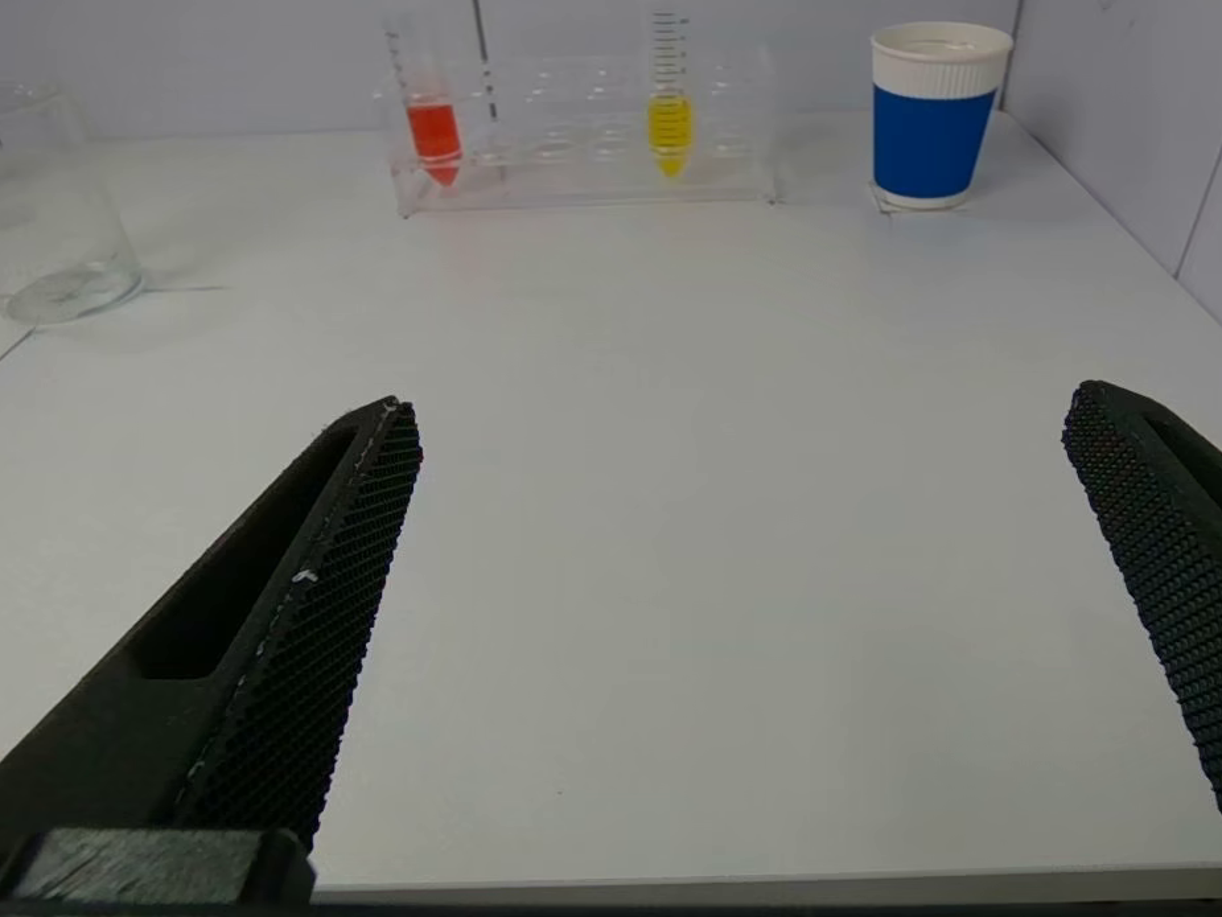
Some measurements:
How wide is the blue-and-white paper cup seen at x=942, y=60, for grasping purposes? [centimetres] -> 6.3 cm
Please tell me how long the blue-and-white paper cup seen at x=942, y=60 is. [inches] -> 4.2 in
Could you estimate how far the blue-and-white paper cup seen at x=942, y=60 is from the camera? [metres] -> 0.453 m
